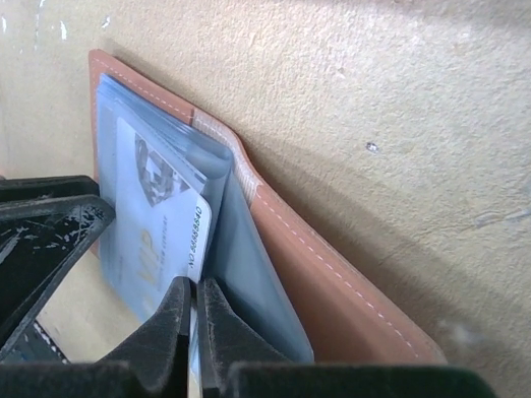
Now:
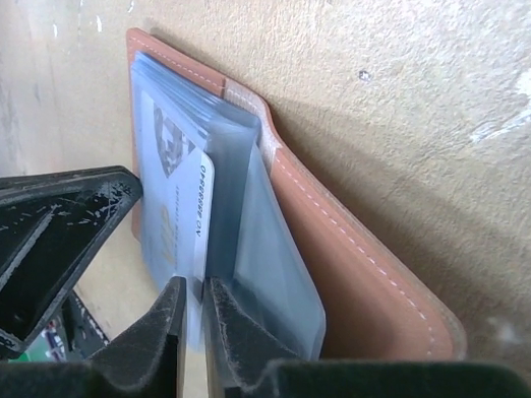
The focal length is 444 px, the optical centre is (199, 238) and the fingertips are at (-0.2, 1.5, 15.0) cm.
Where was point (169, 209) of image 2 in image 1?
[153, 235]
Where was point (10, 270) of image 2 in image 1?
out of view
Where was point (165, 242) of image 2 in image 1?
[144, 264]
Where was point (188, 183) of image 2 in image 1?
[180, 217]
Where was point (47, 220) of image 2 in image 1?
[12, 244]
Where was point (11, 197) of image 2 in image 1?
out of view
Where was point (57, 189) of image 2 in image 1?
[25, 212]
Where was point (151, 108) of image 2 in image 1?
[131, 137]
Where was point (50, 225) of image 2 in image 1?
[15, 249]
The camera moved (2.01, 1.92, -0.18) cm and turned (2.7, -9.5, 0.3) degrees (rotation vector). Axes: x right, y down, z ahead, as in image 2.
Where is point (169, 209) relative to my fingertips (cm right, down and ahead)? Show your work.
In image 1: (153, 235)
Lens distortion: small
With the camera's turn undone = (153, 235) rotated by (-2.7, 9.5, -0.3) degrees = (227, 256)
Parallax in x = 227 - 169 = 58 px
Pixels from centre = 227 - 199 = 28 px
Depth = (focal length * move right - pixels from centre * move ahead) / parallax = (444 * 2.01 - 28 * (-0.18)) / 58 = (892.44 - (-5.04)) / 58 = 897.48 / 58 = 15.5 cm
Right of the camera = (x - centre x) * depth / focal length = (169 - 199) * 15.5 / 444 = -1.0 cm
Down from the camera = (y - centre y) * depth / focal length = (209 - 238) * 15.5 / 444 = -1.0 cm
From the fingertips = (right, down, depth) - fingertips = (-1.0, -1.0, 15.5) - (-0.2, 1.5, 15.0) = (-0.8, -2.5, 0.5) cm
Between the fingers? no
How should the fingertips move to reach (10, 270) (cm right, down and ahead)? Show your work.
In image 1: out of view, so can't triangulate
Depth ~ 17.1 cm
Right of the camera = (x - centre x) * depth / focal length = (10 - 199) * 17.1 / 444 = -7.3 cm
Down from the camera = (y - centre y) * depth / focal length = (270 - 238) * 17.1 / 444 = 1.2 cm
From the fingertips = (right, down, depth) - fingertips = (-7.3, 1.2, 17.1) - (-0.2, 1.5, 15.0) = (-7.1, -0.3, 2.1) cm
Between the fingers? no
